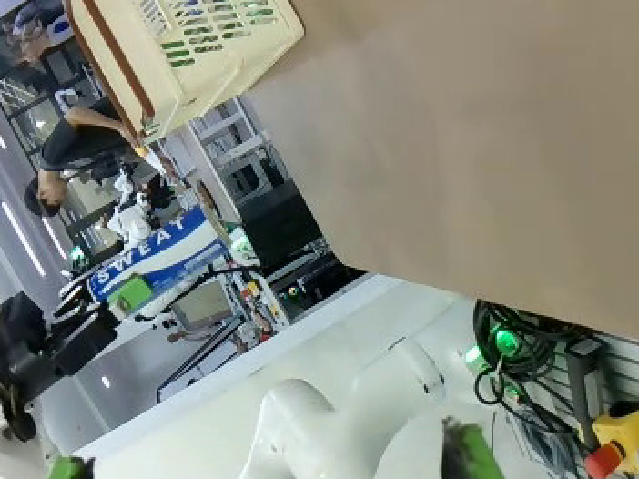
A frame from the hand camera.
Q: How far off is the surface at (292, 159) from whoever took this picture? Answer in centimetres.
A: ~107.0 cm.
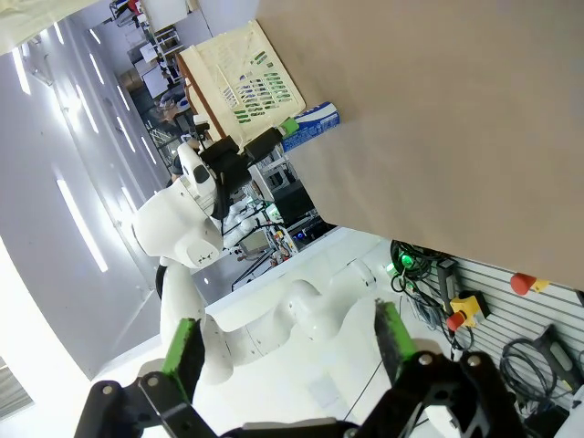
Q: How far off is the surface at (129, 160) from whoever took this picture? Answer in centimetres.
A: ~527.7 cm.
